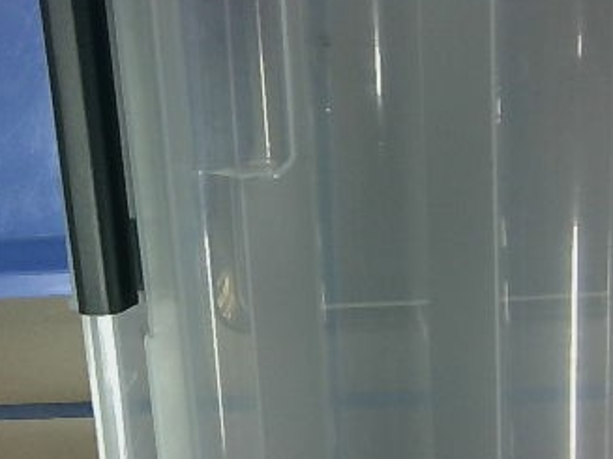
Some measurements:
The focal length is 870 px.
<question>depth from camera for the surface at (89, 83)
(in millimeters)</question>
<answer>Approx. 273 millimeters.</answer>
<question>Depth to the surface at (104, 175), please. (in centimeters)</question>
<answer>Approx. 28.2 centimeters.</answer>
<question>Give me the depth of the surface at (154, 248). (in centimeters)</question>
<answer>Approx. 29.3 centimeters.</answer>
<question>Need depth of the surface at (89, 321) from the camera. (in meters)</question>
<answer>Approx. 0.299 meters.</answer>
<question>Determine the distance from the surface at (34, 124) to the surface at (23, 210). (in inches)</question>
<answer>Approx. 1.9 inches.</answer>
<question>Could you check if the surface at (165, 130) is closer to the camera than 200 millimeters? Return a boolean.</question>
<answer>False</answer>
